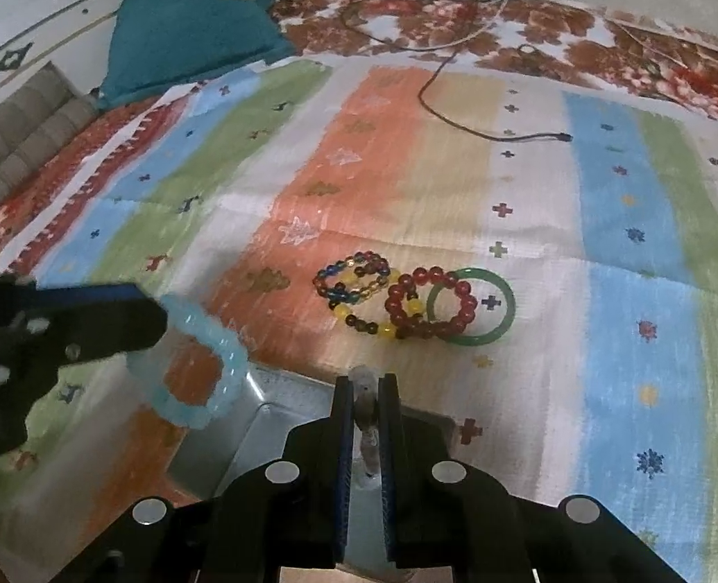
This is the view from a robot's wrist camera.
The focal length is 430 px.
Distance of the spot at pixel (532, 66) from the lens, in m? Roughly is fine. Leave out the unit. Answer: 0.63
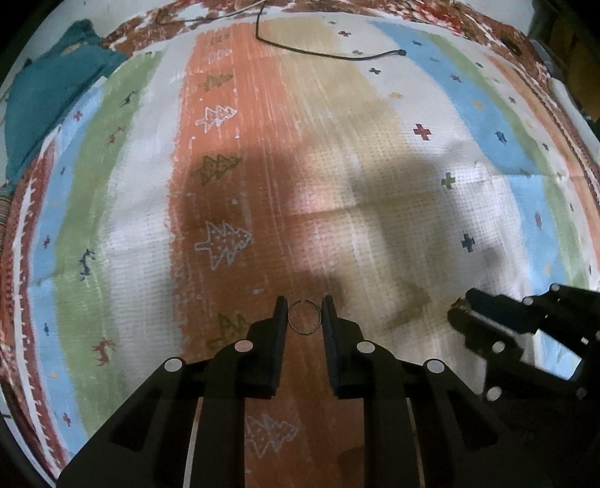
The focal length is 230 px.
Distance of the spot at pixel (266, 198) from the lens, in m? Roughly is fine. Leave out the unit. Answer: 0.16
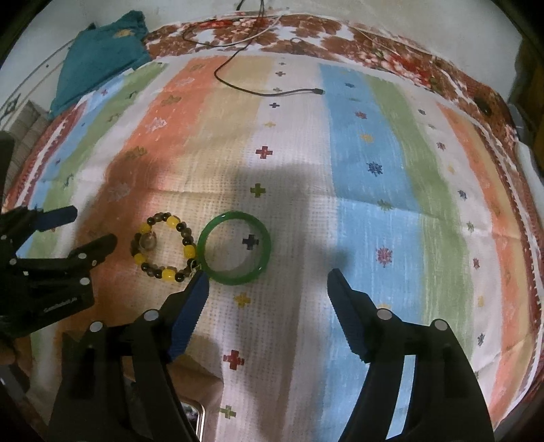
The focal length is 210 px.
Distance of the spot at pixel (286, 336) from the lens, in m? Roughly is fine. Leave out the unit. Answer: 0.16
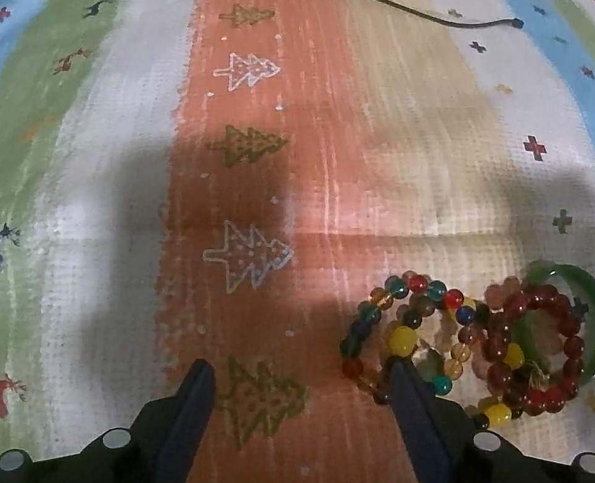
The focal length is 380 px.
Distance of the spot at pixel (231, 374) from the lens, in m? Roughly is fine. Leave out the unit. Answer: 0.15
